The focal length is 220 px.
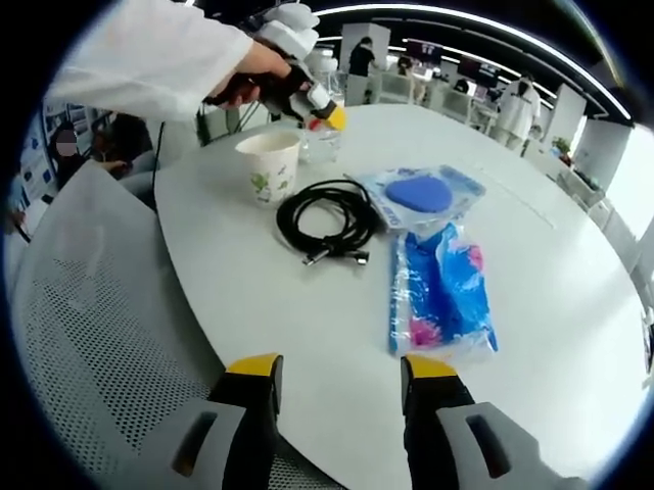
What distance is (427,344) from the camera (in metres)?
0.15

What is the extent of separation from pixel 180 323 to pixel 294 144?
0.23m

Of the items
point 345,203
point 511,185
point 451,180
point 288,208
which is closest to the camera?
point 288,208

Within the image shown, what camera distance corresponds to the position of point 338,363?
0.15m

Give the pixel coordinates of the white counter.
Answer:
(571, 305)

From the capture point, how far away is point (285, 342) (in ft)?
0.52

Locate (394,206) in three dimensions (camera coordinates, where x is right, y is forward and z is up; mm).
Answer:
(72, 264, 61)

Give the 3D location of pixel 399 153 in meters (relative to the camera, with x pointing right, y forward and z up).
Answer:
(0.124, 0.396, 0.206)

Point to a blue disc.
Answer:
(421, 195)

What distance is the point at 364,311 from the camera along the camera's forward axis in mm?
179

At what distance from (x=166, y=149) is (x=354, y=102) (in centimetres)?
291.7

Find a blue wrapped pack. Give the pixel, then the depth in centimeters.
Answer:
(442, 291), 17.3 centimeters

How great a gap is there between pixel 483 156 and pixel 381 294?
600 mm

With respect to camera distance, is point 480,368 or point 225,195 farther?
point 225,195

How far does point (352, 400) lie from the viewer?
0.431 ft

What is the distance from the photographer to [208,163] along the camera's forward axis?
0.34 metres

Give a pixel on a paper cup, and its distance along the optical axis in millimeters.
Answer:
[269,166], 206 millimeters

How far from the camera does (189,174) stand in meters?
0.32

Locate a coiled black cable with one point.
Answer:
(325,223)

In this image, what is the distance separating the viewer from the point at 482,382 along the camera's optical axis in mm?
135

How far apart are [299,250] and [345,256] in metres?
0.05
